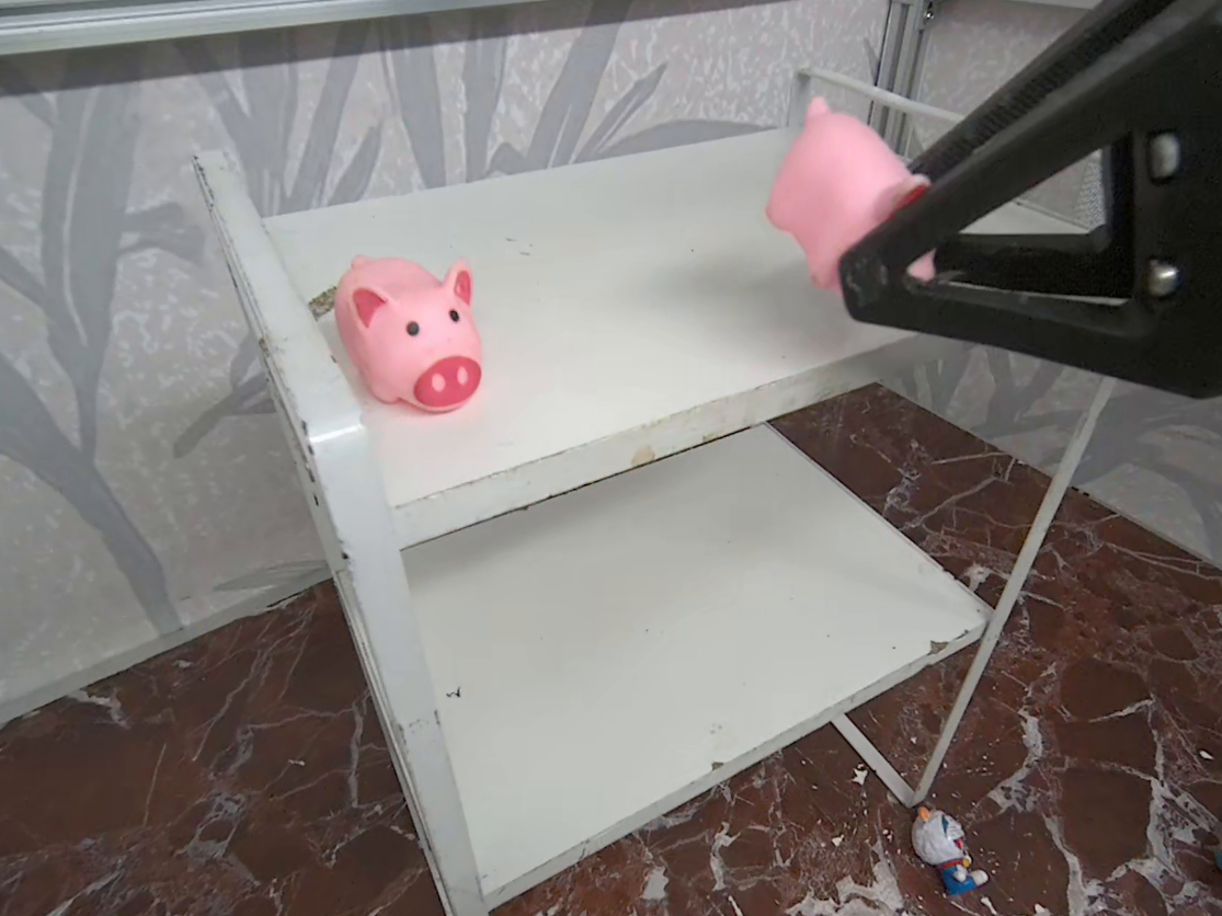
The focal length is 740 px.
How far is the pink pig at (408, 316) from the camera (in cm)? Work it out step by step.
True size ≈ 3.6 cm
Edges: (408, 261), (408, 402)
Apparent size = 402 - 261 = 141 px
Distance from the camera = focal length · true size / apparent size = 740 · 3.6 / 141 = 18.9 cm
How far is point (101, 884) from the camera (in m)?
0.449
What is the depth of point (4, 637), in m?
0.544
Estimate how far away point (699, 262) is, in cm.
25.9
